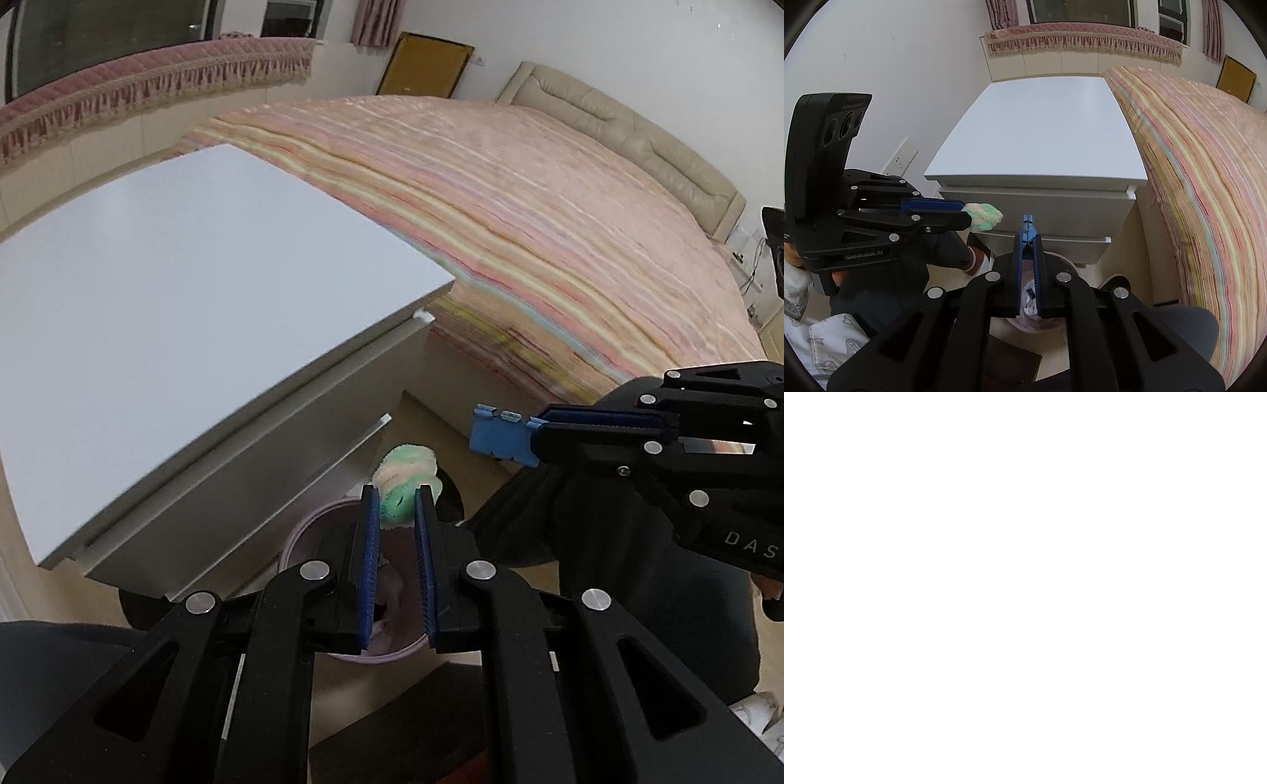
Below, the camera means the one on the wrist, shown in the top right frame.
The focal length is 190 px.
Does the socket plate seen at (903, 156) or the surface at (974, 65) sit farther from the camera?
[A] the socket plate seen at (903, 156)
[B] the surface at (974, 65)
Answer:
B
From the viewpoint of this shot, is the surface at (1067, 283) under 0.1 m away?
[A] No
[B] Yes
Answer:
B
The surface at (1050, 79) is how far from the camera?
[A] 0.444 m
[B] 0.854 m
[C] 1.643 m
[D] 0.230 m
Answer:
A
What distance separates the surface at (1055, 85) from the camera?
[A] 0.238 m
[B] 1.260 m
[C] 0.415 m
[D] 0.723 m
Answer:
C
